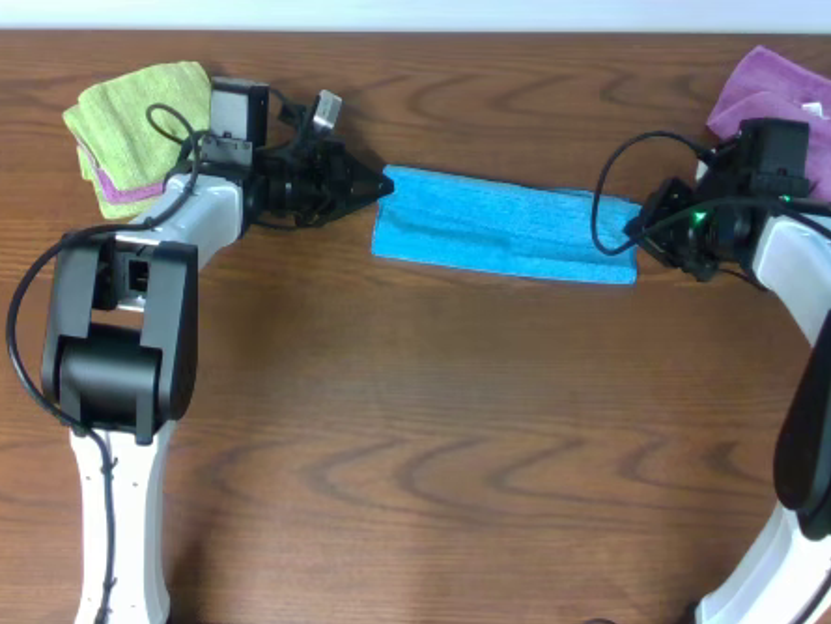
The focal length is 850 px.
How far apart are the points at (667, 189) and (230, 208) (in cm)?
42.4
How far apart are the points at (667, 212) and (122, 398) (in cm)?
55.1
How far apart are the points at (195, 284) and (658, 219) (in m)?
0.472
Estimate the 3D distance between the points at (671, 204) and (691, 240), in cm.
4.7
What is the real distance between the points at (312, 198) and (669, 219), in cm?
36.1
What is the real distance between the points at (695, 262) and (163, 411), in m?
0.557
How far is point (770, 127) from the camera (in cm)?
73.2
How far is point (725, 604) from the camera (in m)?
0.653
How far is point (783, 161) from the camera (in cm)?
73.4
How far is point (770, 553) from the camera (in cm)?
58.8
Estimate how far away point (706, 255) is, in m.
0.812
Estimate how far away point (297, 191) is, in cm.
87.8
